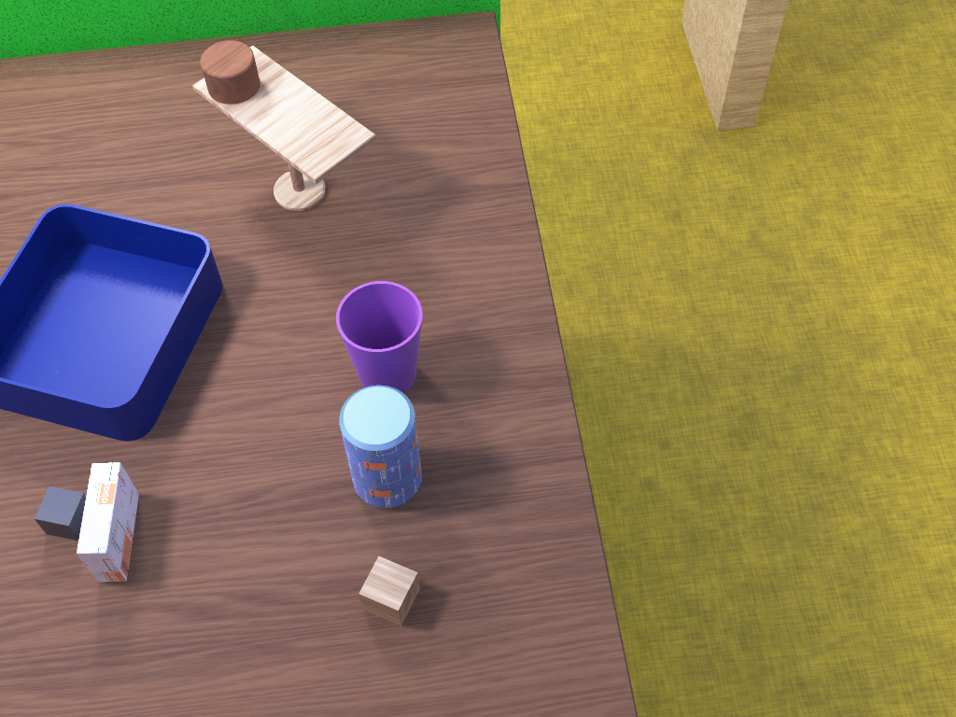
The block at pixel [389, 591] to the cup at pixel [382, 328], how far in millimetres?
About 277 mm
Tell me how far it is between the cylinder at pixel [230, 72] and the point at [247, 54]. Measure in millimetres.
About 30 mm
What's the distance to the point at [313, 495] from the camera position in millimetres?
About 1101 mm
How far would I have to move to get from the point at [773, 699] to the point at [272, 135] in a straight line in millimetres?
About 1165 mm
The point at [647, 82] is how far from the point at [313, 495] in millimetres?
About 1654 mm
How far is the block at pixel [389, 591] from me, looking through this camera in millimetres?
About 1007 mm
Camera distance of the point at [773, 699] in millimetres?
About 1774 mm
